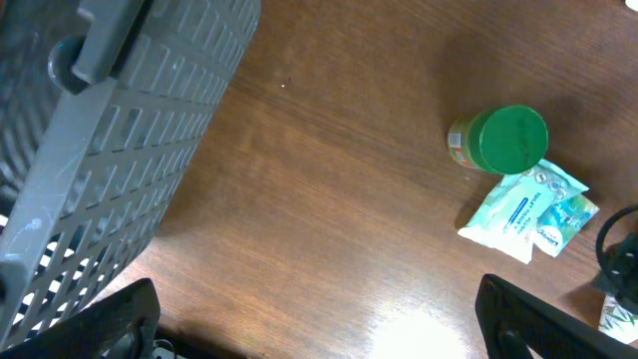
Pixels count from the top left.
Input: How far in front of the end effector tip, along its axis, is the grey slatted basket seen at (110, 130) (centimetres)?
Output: 8.9 centimetres.
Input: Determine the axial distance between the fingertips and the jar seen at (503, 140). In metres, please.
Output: 0.220 metres.
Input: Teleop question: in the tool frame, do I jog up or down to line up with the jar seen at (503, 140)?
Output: Down.
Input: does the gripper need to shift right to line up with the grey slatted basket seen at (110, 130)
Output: No.
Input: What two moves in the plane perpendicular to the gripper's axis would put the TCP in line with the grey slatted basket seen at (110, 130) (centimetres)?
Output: Left by 10.8 centimetres and up by 2.3 centimetres.
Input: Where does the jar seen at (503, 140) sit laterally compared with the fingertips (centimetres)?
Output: Right by 17.4 centimetres.
